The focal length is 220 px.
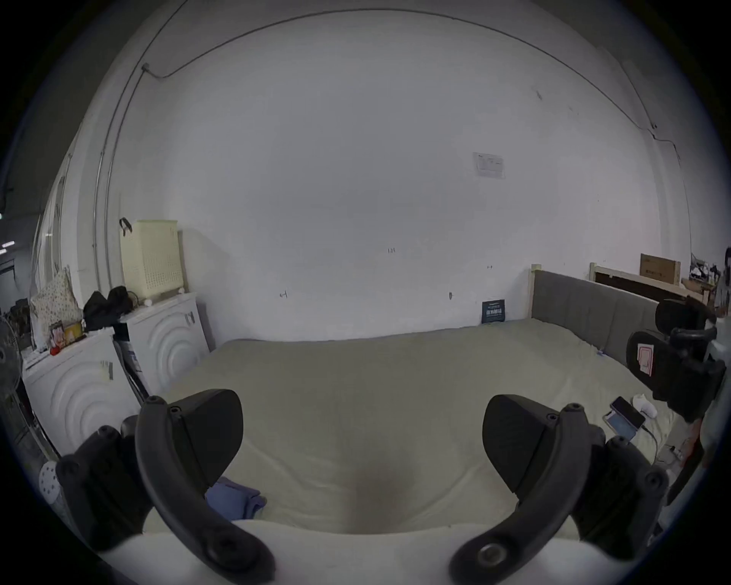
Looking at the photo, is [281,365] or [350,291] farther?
[350,291]

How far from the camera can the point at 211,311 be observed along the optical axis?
48.71 inches

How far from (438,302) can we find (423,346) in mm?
325

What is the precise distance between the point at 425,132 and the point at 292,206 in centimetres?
88.7

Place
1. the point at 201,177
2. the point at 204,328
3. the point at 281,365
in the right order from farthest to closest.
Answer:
the point at 204,328, the point at 201,177, the point at 281,365

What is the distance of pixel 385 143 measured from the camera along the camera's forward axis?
1.027 m

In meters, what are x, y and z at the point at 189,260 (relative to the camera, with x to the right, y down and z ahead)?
(-1.229, -0.231, 1.166)

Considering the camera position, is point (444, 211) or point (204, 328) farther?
point (204, 328)

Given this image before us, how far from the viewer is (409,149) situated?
3.384 feet

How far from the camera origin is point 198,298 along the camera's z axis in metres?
1.220

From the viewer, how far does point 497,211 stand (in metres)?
1.097

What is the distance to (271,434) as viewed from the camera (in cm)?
50.3

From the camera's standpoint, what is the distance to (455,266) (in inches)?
46.12

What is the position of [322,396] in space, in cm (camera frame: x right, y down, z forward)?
(-15.1, 35.8, 68.9)

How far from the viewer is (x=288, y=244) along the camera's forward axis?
1154 mm

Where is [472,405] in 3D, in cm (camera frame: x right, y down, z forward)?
(33.0, 34.8, 56.1)

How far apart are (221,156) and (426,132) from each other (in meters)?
1.304

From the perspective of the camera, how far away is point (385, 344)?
1.079 metres

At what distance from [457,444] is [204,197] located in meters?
1.787

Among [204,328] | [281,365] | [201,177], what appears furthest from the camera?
[204,328]

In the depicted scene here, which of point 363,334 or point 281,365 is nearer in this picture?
point 281,365

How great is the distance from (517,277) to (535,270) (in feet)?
0.454

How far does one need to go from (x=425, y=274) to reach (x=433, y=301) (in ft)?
0.552
